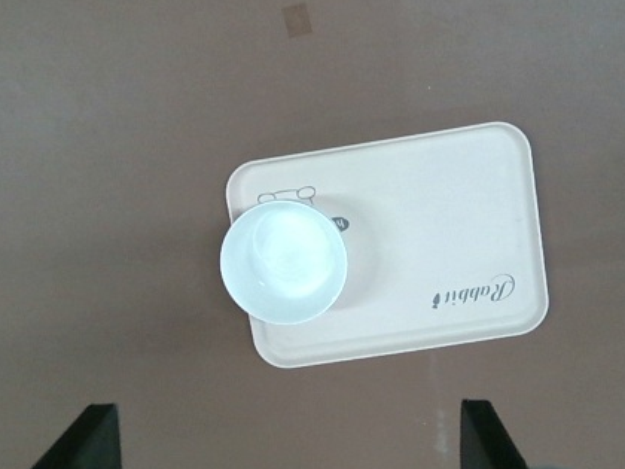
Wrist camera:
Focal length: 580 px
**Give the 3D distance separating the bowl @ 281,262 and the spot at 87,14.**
Around 31.4 cm

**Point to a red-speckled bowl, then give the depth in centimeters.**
Not visible

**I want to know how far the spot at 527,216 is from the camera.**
Around 57.4 cm

